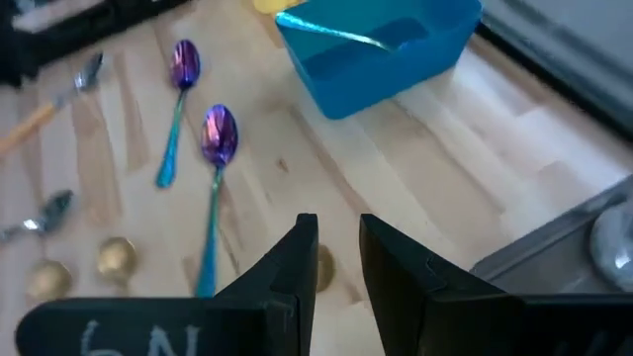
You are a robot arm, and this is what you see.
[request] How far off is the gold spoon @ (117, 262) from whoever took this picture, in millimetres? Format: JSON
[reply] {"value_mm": 296}
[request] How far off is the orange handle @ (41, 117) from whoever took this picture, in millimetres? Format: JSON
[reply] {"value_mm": 435}
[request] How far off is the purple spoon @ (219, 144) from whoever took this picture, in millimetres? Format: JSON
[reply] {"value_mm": 335}
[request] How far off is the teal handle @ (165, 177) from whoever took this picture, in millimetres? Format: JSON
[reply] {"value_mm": 351}
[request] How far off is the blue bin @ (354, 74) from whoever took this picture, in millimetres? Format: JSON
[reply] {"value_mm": 301}
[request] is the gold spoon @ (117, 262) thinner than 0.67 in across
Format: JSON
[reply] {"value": false}
